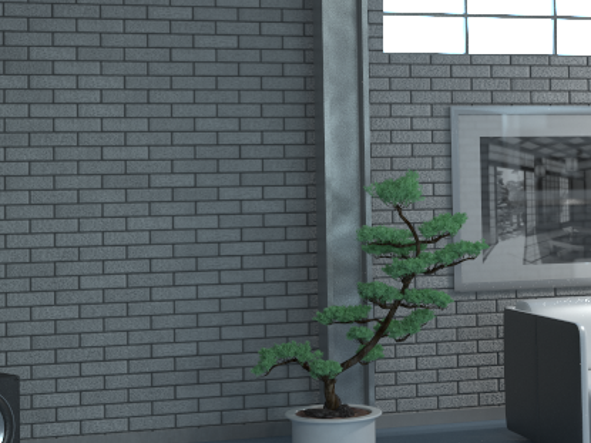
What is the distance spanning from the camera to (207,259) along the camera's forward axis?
6572mm

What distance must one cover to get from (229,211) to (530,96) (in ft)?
5.94

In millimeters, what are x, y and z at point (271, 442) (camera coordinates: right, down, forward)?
(-119, 1116, 6513)

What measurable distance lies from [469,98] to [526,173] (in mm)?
524

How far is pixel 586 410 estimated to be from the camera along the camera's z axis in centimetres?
557

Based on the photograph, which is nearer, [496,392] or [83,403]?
[83,403]

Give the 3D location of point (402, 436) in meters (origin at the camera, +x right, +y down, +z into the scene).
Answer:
(0.55, 1.10, 6.56)

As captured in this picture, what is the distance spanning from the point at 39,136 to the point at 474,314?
2.50 metres

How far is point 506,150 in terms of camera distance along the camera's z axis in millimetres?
6923

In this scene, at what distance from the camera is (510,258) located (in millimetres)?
6939

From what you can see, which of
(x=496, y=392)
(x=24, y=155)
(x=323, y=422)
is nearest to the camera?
(x=323, y=422)

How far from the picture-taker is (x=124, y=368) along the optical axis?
6.48 m

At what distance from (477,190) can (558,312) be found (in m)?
0.96

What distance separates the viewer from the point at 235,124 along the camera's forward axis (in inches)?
259

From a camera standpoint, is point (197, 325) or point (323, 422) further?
point (197, 325)

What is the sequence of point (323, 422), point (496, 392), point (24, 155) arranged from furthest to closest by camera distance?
point (496, 392) → point (24, 155) → point (323, 422)

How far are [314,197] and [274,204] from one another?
0.22m

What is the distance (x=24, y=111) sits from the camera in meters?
6.35

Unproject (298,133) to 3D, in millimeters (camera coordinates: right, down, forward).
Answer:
(16, -468, 6668)

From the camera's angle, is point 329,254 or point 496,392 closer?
point 329,254

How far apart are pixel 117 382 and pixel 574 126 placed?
9.36ft

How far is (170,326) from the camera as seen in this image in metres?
6.53

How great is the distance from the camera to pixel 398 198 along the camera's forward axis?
542 centimetres
